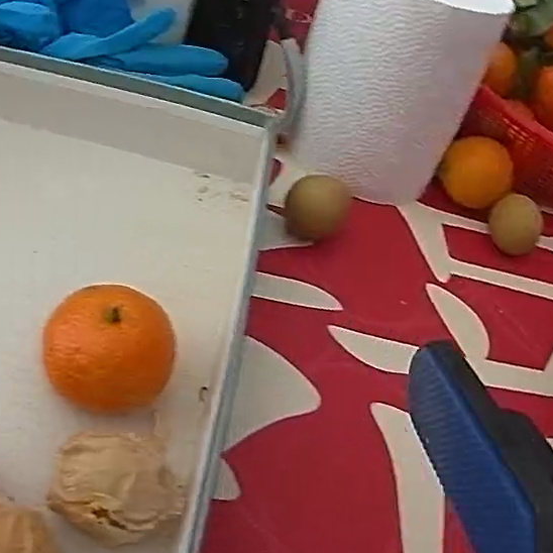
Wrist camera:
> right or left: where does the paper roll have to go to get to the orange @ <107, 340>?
left
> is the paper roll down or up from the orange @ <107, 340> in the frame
up
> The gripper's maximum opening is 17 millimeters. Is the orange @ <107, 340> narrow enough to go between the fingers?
no
